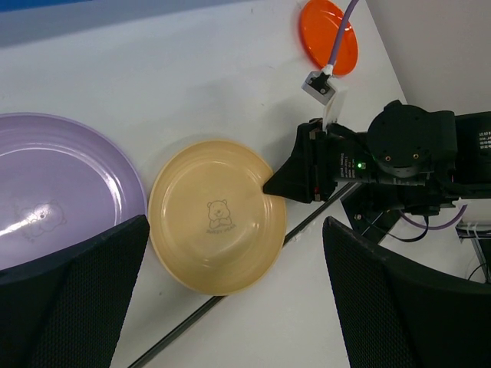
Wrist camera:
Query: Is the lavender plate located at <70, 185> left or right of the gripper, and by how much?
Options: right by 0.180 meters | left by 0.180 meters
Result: left by 0.180 meters
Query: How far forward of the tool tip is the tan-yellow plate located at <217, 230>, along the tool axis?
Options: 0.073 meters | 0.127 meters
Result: 0.127 meters
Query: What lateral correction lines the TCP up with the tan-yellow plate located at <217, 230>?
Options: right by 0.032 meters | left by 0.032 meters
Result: left by 0.032 meters
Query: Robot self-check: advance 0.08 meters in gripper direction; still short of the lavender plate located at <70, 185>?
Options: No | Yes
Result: Yes
